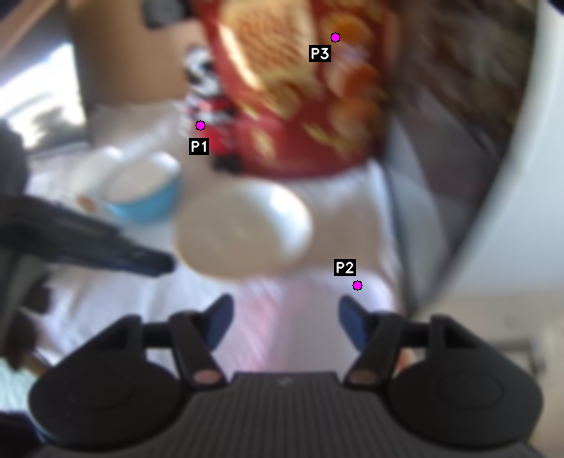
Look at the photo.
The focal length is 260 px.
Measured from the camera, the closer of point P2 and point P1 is point P2.
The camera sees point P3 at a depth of 29.3 centimeters.
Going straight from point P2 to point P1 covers 36.9 centimeters.
